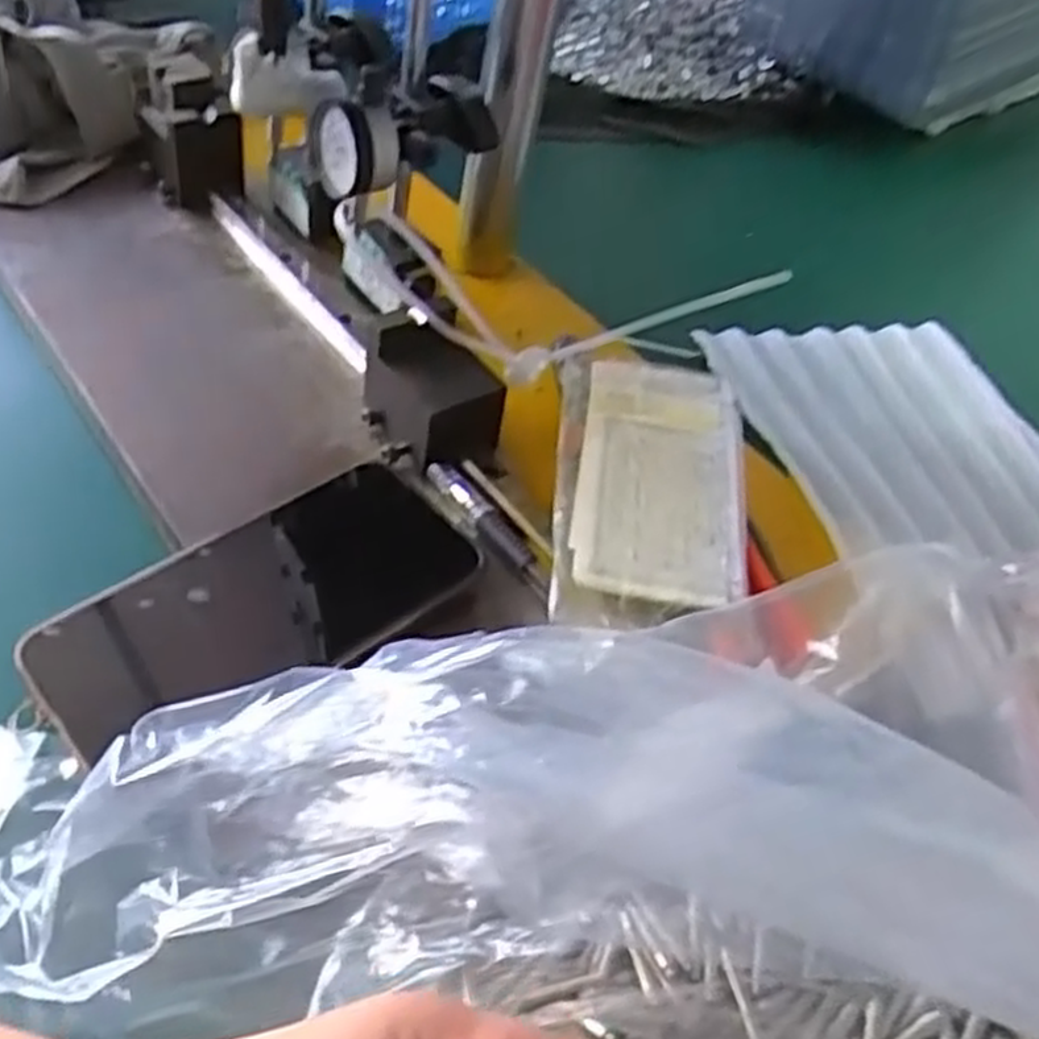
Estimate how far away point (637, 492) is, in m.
0.407
